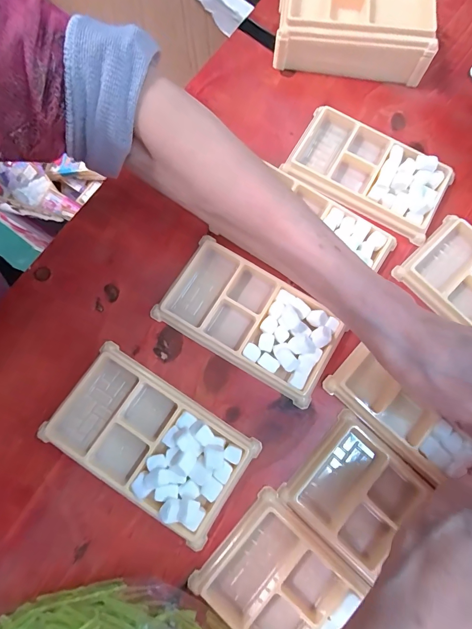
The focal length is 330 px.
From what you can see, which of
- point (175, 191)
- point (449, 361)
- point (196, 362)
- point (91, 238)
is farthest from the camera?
point (91, 238)

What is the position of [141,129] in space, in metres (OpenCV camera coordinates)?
(-0.053, -0.105, 0.195)

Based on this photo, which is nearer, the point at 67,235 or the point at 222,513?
the point at 222,513

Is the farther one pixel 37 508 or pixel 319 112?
pixel 319 112

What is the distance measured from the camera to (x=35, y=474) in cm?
23.6

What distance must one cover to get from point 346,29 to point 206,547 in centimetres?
42.2

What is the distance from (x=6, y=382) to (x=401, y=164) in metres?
0.360

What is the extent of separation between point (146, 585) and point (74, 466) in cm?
9.1

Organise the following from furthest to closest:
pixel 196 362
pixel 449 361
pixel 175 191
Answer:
pixel 196 362 > pixel 175 191 > pixel 449 361

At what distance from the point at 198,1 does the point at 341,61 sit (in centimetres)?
28.4

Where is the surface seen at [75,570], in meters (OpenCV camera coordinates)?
(-0.105, 0.169, 0.222)

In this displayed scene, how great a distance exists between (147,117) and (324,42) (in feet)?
0.703

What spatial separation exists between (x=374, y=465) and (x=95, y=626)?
0.664 feet

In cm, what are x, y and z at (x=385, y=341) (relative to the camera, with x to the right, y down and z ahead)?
(8.3, 1.5, 18.1)

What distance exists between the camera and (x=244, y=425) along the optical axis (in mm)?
243

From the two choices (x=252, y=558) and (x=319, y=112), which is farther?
(x=319, y=112)

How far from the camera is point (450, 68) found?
12.74 inches

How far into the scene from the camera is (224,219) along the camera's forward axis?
20.7 centimetres

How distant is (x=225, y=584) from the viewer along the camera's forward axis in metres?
0.218

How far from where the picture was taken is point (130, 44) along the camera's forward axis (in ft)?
0.601

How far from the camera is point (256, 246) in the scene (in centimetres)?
21.1

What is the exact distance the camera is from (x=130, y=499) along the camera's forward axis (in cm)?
22.9

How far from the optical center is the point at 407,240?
0.281 meters
